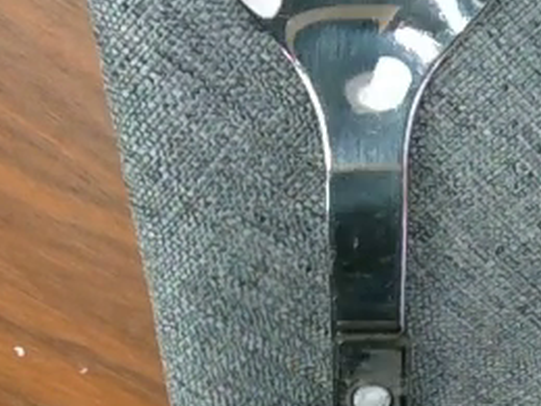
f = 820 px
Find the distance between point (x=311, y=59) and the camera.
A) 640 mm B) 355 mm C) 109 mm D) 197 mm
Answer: C) 109 mm
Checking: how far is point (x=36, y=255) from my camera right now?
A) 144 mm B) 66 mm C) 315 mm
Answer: A) 144 mm
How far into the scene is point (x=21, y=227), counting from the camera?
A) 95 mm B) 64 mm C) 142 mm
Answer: C) 142 mm
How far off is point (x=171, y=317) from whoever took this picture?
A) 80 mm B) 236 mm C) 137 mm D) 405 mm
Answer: C) 137 mm
